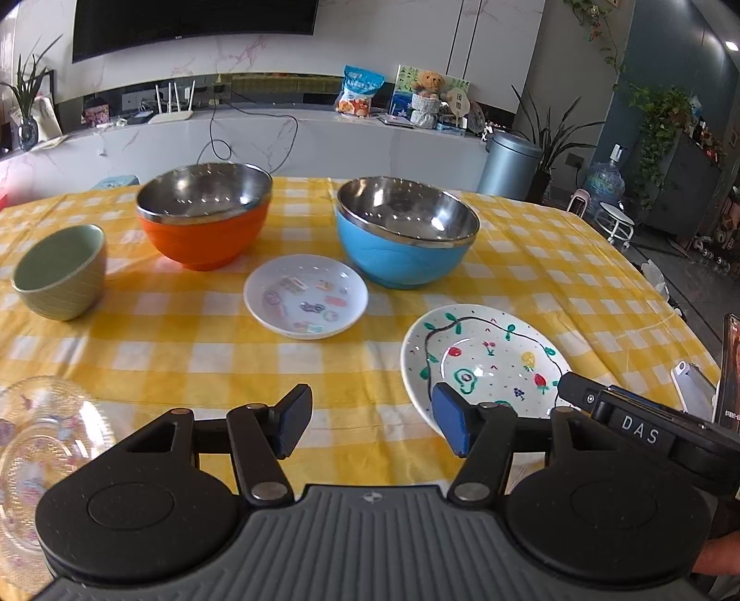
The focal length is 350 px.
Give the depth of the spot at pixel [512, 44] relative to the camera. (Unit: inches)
Somewhere near 52.5 in.
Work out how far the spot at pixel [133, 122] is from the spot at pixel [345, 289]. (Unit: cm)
About 153.9 cm.
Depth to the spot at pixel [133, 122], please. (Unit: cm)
Approximately 109.5 cm.
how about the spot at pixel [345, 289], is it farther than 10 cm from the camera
Yes
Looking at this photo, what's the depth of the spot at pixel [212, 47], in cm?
It's about 111.4 cm away.
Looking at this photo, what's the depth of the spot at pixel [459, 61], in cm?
Looks like 139.0 cm.
